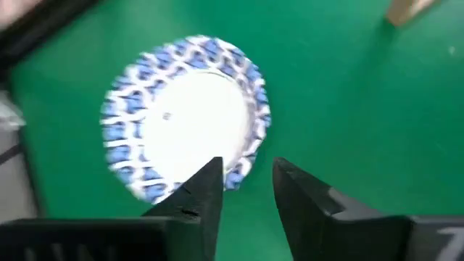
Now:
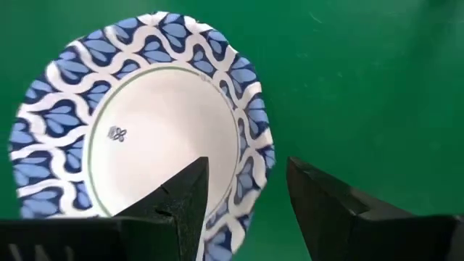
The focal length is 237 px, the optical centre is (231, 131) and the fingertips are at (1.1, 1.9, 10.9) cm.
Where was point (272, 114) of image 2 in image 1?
[271, 106]
